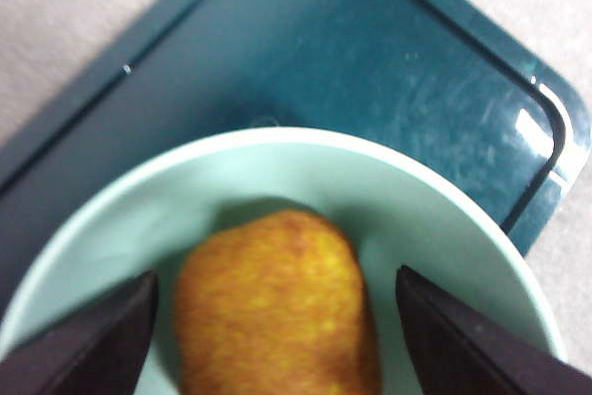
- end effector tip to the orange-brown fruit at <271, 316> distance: 17 millimeters
